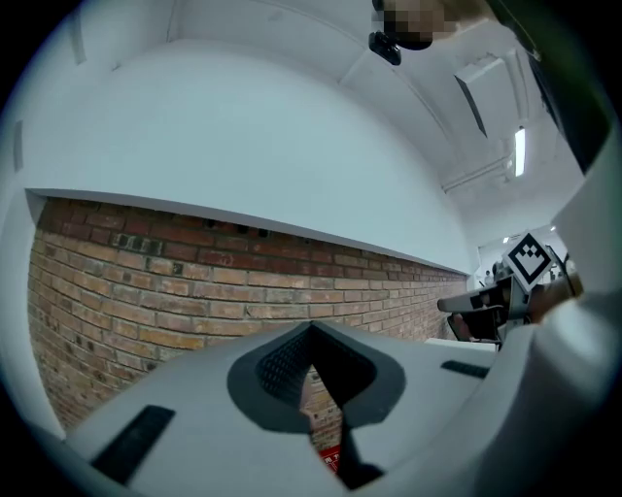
<question>what depth is point (289, 133) at</question>
<answer>50.7 centimetres</answer>
<question>Work out whether point (408, 148) or point (305, 231) is the more distant one.</question>
<answer>point (408, 148)</answer>
<question>distance from camera to point (325, 202)?</question>
<answer>51.4 centimetres</answer>
